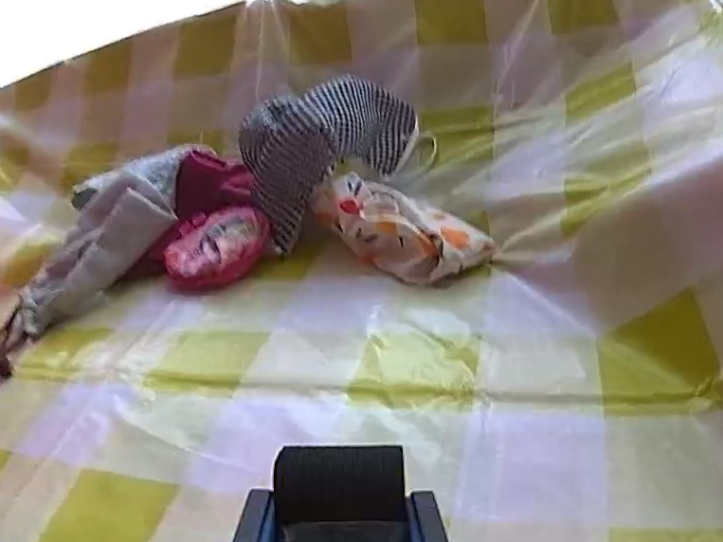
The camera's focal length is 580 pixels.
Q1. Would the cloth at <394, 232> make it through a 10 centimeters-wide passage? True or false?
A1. True.

